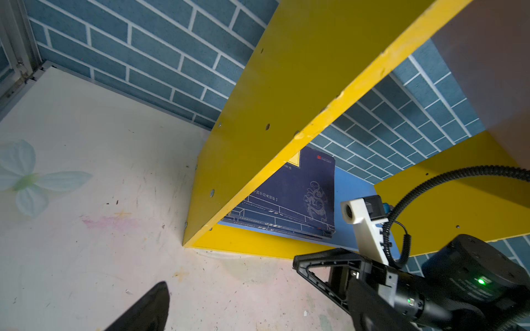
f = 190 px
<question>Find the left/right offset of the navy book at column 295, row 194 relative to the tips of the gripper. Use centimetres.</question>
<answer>5.5 centimetres right</answer>
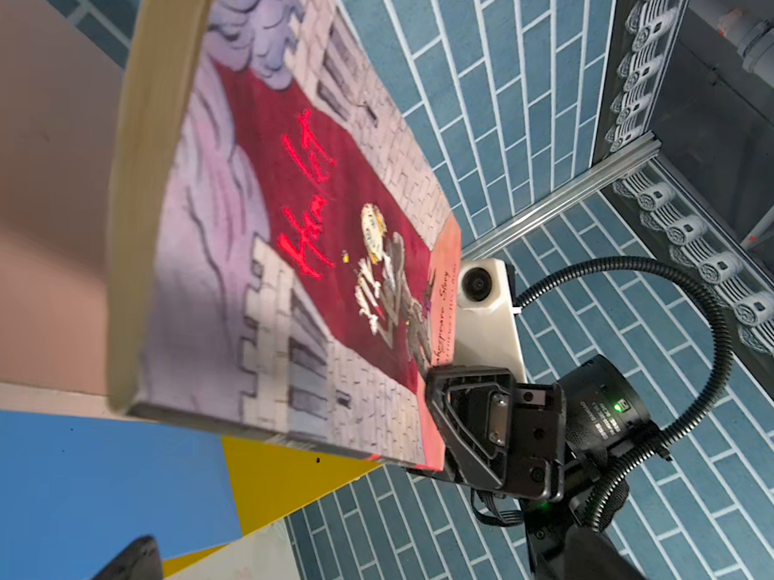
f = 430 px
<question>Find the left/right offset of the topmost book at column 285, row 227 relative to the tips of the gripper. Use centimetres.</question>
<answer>1.9 centimetres left</answer>
